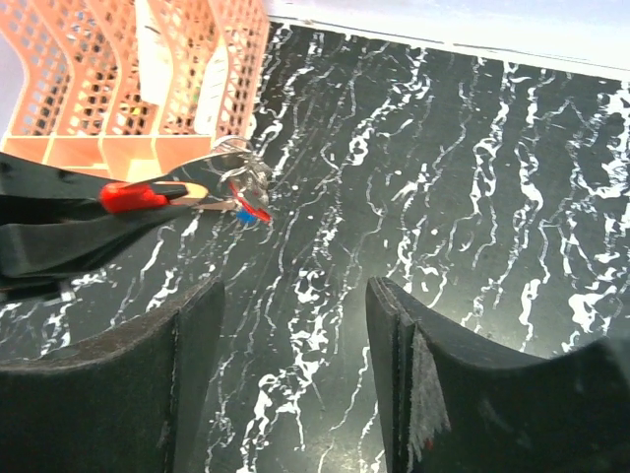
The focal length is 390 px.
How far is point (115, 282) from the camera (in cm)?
53.9
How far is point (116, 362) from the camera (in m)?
0.068
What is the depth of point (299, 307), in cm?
47.4
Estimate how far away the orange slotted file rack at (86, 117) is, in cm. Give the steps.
Physical size ≈ 34.2 cm
Edge pixels: (22, 90), (256, 90)
Apparent size = 256 − 22 = 234 px
Depth = focal length × physical size / apparent size = 390 × 34.2 / 234 = 57.0 cm
